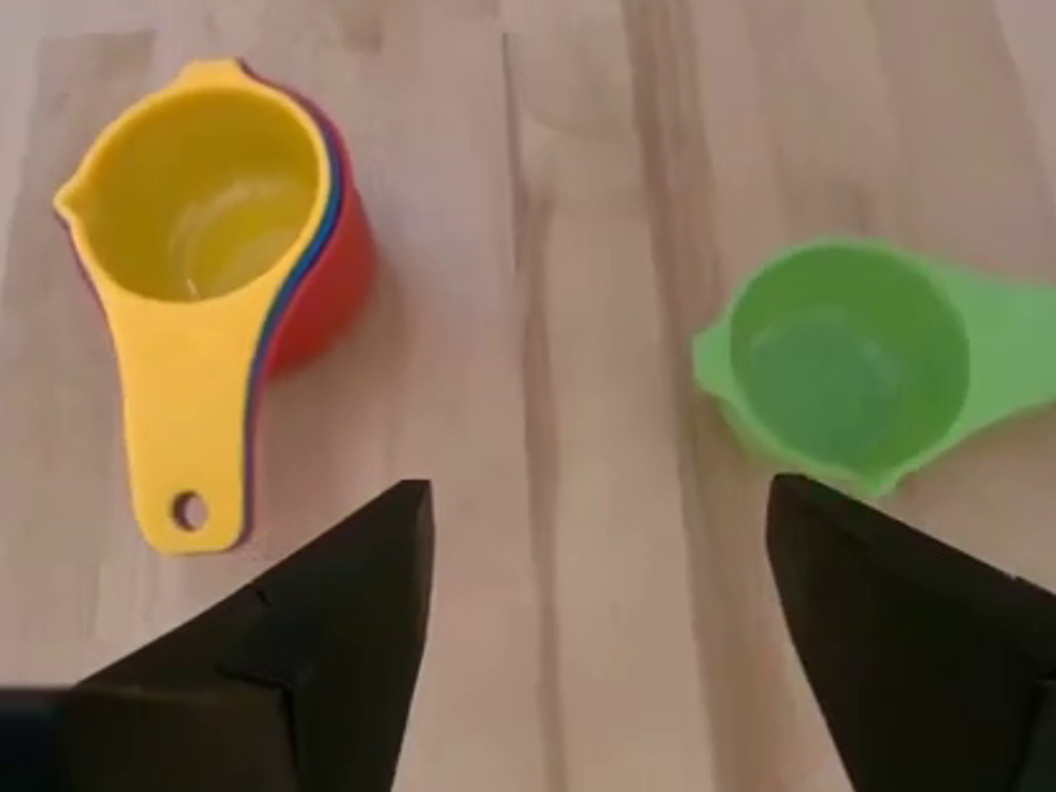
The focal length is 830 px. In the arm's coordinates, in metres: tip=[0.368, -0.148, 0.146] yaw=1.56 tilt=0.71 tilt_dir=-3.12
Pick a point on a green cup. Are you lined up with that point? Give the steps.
Green cup: at (874, 351)
Going straight down, the gripper lands at: (577, 615)
Offset right in the picture ≈ 0.096 m
Offset up in the picture ≈ 0.081 m
Picture right, in the arm's axes = (cos(yaw), sin(yaw)) = (cos(1.56), sin(1.56)) = (0.011, 1.000)
Picture up, in the arm's axes = (-sin(yaw), cos(yaw)) = (-1.000, 0.011)
Move = offset right × picture right + offset up × picture up = 0.096 × (0.011, 1.000) + 0.081 × (-1.000, 0.011) = (-0.080, 0.097) m
Target = tip + move = (0.368, -0.148) + (-0.080, 0.097) = (0.288, -0.051) m
Length of the move = √((-0.080)² + 0.097²) = 0.126 m
Lined up (within 0.02 m)? 0.126 ≥ 0.02, so no
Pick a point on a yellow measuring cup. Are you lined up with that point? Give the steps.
Yellow measuring cup: at (194, 199)
Going straight down, the gripper lands at: (577, 615)
Offset right in the picture ≈ -0.124 m
Offset up in the picture ≈ 0.130 m
Picture right, in the arm's axes = (cos(yaw), sin(yaw)) = (cos(1.56), sin(1.56)) = (0.011, 1.000)
Picture up, in the arm's axes = (-sin(yaw), cos(yaw)) = (-1.000, 0.011)
Move = offset right × picture right + offset up × picture up = -0.124 × (0.011, 1.000) + 0.130 × (-1.000, 0.011) = (-0.131, -0.123) m
Target = tip + move = (0.368, -0.148) + (-0.131, -0.123) = (0.237, -0.271) m
Length of the move = √((-0.131)² + (-0.123)²) = 0.180 m
Lined up (within 0.02 m)? 0.180 ≥ 0.02, so no
